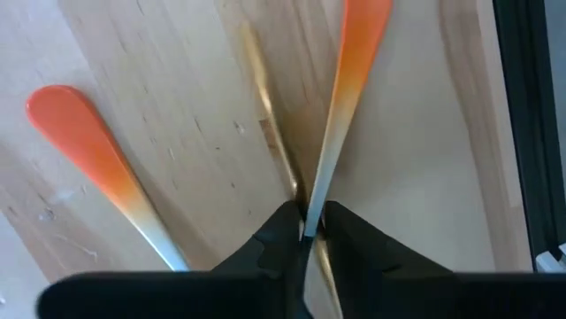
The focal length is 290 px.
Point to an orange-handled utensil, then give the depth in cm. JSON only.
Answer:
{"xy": [347, 98], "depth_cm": 10.2}

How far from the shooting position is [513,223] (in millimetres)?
127

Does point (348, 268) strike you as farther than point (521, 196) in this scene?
No

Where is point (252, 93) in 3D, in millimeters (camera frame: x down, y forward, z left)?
(-23, 98, 11)

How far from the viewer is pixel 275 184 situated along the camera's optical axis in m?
0.11

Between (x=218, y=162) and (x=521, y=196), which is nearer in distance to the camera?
(x=218, y=162)

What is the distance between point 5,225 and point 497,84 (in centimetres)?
18.5

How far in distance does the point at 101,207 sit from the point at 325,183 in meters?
0.08

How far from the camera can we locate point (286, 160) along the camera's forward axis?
104 millimetres

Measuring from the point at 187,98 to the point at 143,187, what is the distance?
34 mm

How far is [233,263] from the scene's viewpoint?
6.1 cm

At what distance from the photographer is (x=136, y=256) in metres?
0.10

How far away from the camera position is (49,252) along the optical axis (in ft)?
0.32

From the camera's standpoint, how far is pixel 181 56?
0.303 ft

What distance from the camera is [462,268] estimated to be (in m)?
0.13

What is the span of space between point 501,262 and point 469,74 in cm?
8.8

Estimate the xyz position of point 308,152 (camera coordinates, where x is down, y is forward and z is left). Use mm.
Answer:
(-3, 104, -8)
